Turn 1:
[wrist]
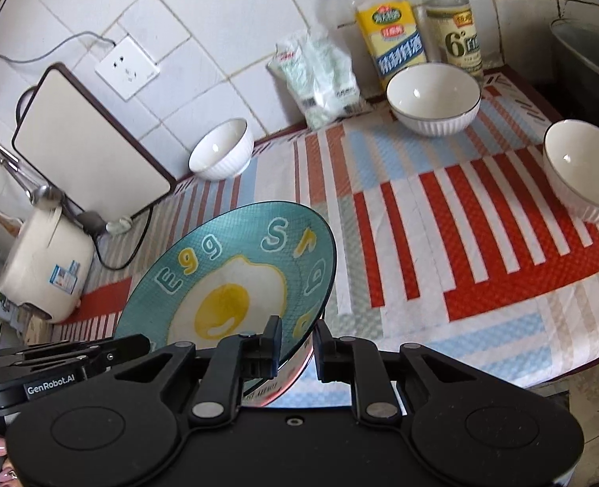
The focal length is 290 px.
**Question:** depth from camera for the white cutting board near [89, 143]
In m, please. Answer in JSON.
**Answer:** {"value_m": 0.431}

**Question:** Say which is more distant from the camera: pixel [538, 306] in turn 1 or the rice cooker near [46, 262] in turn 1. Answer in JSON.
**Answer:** {"value": "rice cooker near [46, 262] in turn 1"}

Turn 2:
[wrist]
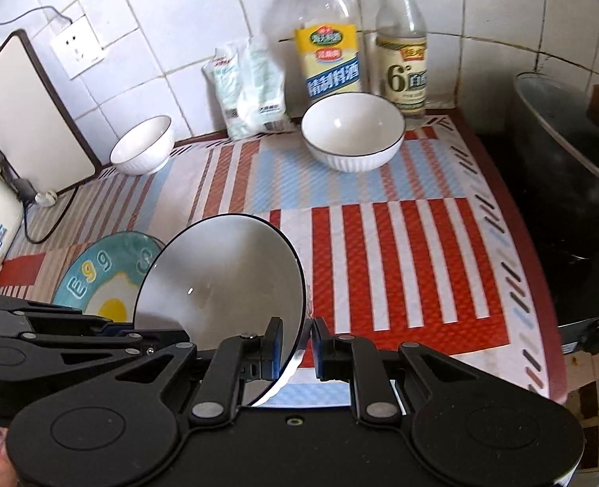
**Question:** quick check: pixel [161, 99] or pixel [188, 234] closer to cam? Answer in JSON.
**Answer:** {"value": "pixel [188, 234]"}

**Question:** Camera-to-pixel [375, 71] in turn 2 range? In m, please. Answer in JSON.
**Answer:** {"value_m": 0.376}

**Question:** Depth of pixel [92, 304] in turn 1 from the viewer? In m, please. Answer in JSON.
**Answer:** {"value_m": 0.522}

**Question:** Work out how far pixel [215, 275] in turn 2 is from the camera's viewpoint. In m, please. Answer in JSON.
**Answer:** {"value_m": 0.175}

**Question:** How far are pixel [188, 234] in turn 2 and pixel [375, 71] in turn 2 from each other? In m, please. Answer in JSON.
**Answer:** {"value_m": 0.371}

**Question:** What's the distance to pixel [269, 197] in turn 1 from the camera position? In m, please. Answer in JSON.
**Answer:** {"value_m": 0.406}

